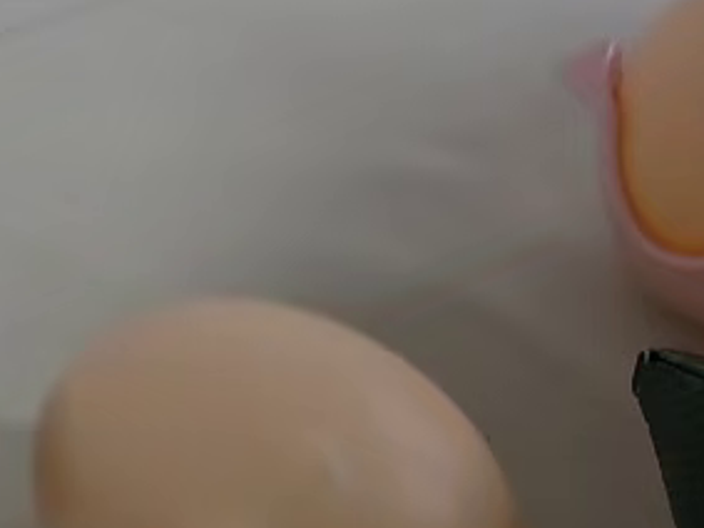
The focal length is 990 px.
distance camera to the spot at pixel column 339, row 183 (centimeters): 16
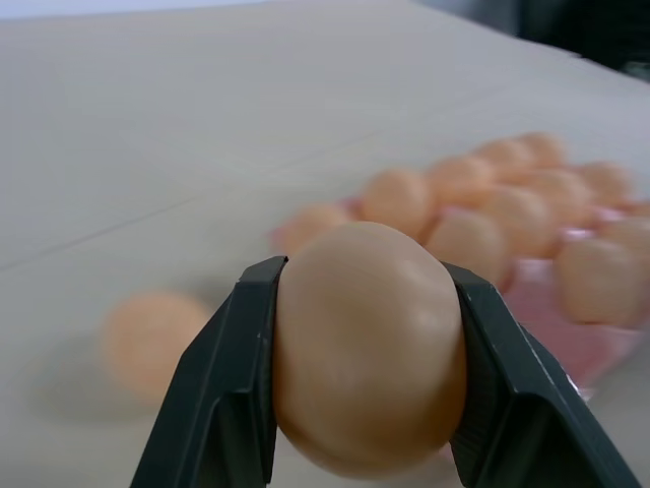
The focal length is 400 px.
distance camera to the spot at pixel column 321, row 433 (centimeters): 7
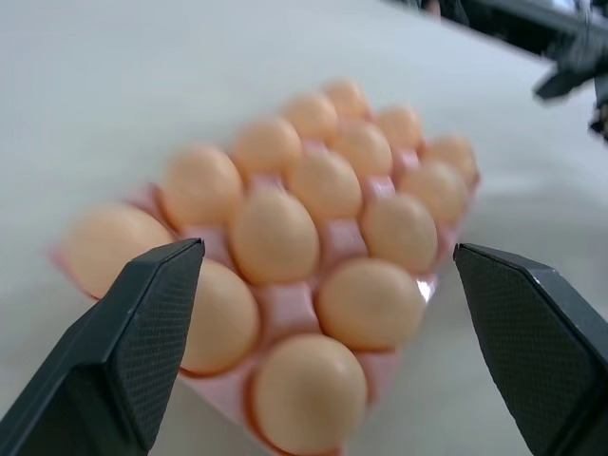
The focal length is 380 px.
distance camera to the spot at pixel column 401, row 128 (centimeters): 25
